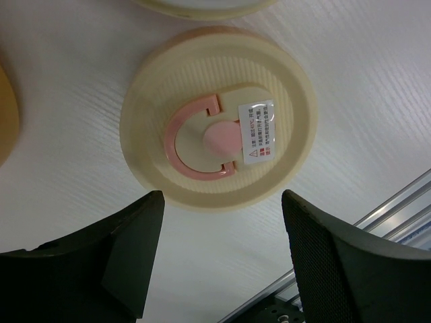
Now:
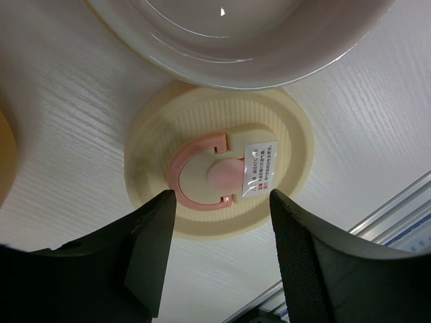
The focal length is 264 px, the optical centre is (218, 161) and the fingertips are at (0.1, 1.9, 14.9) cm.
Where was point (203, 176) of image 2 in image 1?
[198, 140]
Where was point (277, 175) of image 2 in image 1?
[278, 140]
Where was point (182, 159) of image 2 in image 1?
[175, 124]
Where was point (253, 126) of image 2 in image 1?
[246, 84]
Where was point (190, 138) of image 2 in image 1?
[181, 101]
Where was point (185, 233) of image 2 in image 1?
[188, 205]
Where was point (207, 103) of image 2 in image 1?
[193, 63]
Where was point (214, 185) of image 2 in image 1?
[212, 151]
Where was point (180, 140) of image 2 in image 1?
[171, 104]
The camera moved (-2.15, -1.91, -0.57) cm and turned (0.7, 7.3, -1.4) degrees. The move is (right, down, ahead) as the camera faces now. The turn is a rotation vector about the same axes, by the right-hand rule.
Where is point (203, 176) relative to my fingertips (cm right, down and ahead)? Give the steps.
In image 1: (198, 140)
Lens distortion: small
Corrected for the turn = (198, 140) rotated by (-0.7, -7.3, 1.4) degrees = (164, 142)
Parallax in x = 164 - 203 = -39 px
Pixels from centre = 164 - 218 = -54 px
Depth = (focal length * move right - pixels from centre * move ahead) / parallax = (264 * (-2.15) - (-54) * (-0.57)) / (-39) = (-567.6 - 30.78) / (-39) = -598.38 / (-39) = 15.3 cm
Right of the camera = (x - centre x) * depth / focal length = (203 - 218) * 15.3 / 264 = -0.9 cm
Down from the camera = (y - centre y) * depth / focal length = (176 - 161) * 15.3 / 264 = 0.9 cm
Offset = (right, down, depth) - fingertips = (-0.9, 0.9, 15.3) - (0.1, 1.9, 14.9) = (-1.0, -1.0, 0.4) cm
Between the fingers? maybe
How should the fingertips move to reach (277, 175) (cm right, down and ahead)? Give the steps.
In image 1: (278, 140)
Lens distortion: small
Corrected for the turn = (278, 140) rotated by (-0.7, -7.3, 1.4) degrees = (244, 145)
Parallax in x = 244 - 277 = -33 px
Pixels from centre = 244 - 218 = 26 px
Depth = (focal length * move right - pixels from centre * move ahead) / parallax = (264 * (-2.15) - 26 * (-0.57)) / (-33) = (-567.6 - (-14.82)) / (-33) = -552.78 / (-33) = 16.8 cm
Right of the camera = (x - centre x) * depth / focal length = (277 - 218) * 16.8 / 264 = 3.8 cm
Down from the camera = (y - centre y) * depth / focal length = (175 - 161) * 16.8 / 264 = 0.9 cm
Offset = (right, down, depth) - fingertips = (3.8, 0.9, 16.8) - (0.1, 1.9, 14.9) = (3.7, -1.0, 1.9) cm
Between the fingers? no
